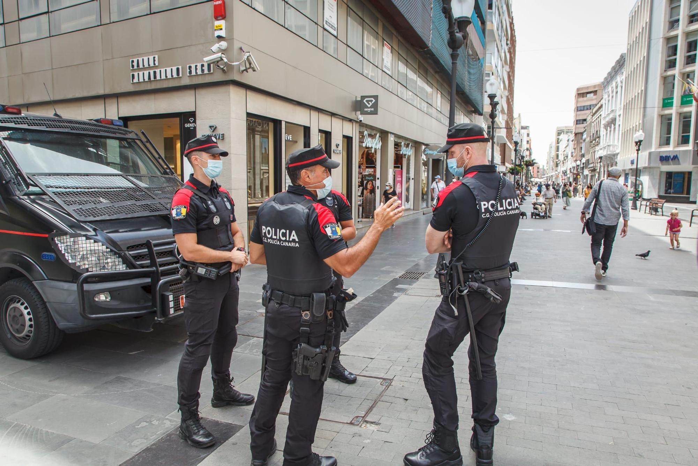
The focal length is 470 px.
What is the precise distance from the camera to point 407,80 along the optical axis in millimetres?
22109

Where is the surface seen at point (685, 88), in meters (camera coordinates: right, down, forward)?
(28.78, -12.36, 40.00)

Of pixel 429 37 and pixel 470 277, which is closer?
pixel 470 277

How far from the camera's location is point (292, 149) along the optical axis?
41.5ft

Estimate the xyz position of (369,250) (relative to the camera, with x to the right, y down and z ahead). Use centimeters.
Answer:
(12, 10, 269)

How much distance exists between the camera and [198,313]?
11.0 feet

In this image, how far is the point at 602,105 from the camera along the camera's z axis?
78750 millimetres

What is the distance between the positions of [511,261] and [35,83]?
13.0 m

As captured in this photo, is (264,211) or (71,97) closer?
(264,211)

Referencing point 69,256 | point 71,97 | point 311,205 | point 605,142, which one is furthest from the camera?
point 605,142

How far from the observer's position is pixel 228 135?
9742 millimetres

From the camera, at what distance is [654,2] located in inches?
1909

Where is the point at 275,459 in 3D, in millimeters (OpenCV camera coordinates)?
(-488, 1498, 3094)

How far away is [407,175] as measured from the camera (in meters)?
24.6

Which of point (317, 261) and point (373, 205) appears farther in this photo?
point (373, 205)

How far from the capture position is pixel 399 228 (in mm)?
17750

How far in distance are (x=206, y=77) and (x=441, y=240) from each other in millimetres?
8272

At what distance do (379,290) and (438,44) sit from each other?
66.7 feet

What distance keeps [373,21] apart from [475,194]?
53.3 feet

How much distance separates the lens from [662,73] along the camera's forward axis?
46.0 m

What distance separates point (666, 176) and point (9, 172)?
53.8m

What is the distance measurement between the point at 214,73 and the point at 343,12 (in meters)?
6.78

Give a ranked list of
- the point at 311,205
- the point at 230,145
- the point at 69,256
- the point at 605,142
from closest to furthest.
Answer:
the point at 311,205
the point at 69,256
the point at 230,145
the point at 605,142
